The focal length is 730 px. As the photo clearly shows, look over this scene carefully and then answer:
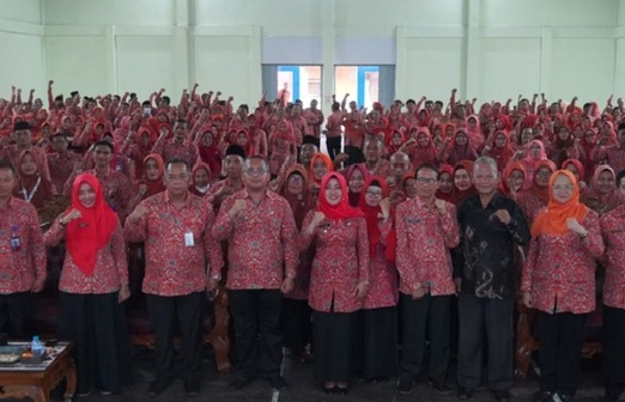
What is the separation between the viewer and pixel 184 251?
4.53 meters

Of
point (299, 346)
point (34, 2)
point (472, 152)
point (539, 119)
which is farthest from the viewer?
point (34, 2)

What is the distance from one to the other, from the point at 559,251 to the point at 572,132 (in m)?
5.75

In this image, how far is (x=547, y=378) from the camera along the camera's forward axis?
456cm

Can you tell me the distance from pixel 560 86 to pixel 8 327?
18.0m

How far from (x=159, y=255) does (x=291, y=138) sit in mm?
5799

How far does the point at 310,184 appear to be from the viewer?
5.61 m

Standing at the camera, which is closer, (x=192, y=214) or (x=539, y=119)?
(x=192, y=214)

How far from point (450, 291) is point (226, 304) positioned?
153cm

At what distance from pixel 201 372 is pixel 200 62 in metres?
15.5

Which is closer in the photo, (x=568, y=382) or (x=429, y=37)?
(x=568, y=382)

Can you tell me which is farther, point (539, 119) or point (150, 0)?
point (150, 0)

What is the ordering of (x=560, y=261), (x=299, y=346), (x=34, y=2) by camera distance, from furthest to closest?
(x=34, y=2) → (x=299, y=346) → (x=560, y=261)

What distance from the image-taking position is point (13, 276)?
4570 millimetres

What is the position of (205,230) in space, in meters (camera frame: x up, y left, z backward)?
(-0.18, 0.67, -4.59)

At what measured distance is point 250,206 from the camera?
4.58m

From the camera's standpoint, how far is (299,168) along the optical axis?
5354 millimetres

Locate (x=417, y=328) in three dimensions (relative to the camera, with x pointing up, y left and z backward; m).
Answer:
(-0.81, -0.66, -4.63)

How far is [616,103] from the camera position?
64.2 feet

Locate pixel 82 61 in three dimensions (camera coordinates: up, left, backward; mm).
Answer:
(3723, 6150, -19686)

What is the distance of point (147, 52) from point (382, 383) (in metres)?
16.3

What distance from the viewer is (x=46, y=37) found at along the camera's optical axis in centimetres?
1951

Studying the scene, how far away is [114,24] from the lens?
19.5 metres
